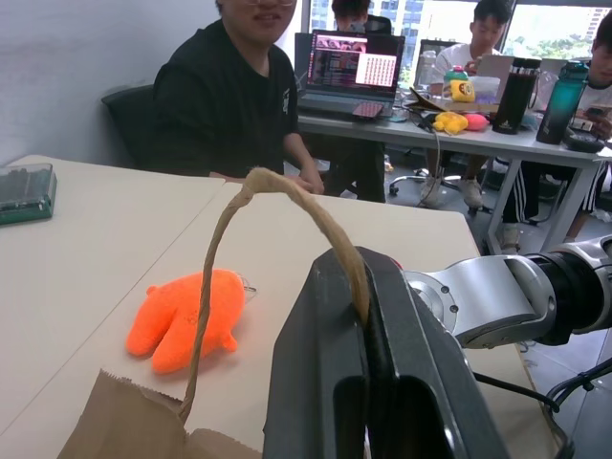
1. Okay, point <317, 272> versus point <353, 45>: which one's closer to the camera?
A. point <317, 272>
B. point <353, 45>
A.
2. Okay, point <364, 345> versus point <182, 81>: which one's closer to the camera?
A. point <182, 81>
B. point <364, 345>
B.
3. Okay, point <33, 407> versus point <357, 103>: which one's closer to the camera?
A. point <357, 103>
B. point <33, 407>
B.
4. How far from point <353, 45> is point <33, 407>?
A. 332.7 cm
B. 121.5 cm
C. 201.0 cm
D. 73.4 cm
B.
